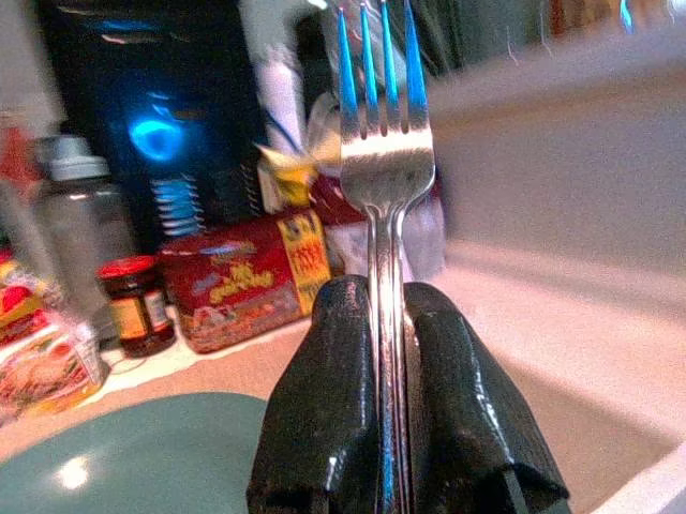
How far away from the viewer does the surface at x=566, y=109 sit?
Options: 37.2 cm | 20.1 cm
37.2 cm
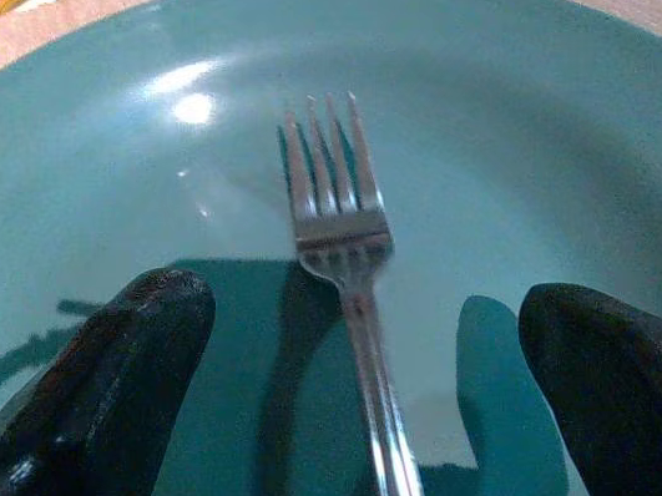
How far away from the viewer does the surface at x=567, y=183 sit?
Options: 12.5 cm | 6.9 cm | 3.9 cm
12.5 cm
